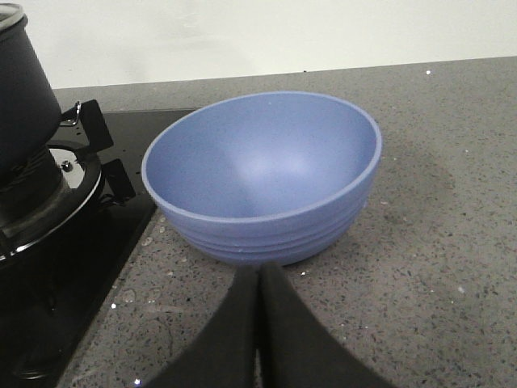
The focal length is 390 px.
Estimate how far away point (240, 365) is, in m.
0.066
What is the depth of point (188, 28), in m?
0.519
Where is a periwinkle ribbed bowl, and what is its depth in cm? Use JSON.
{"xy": [261, 178], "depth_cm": 31.9}
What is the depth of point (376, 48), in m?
0.499
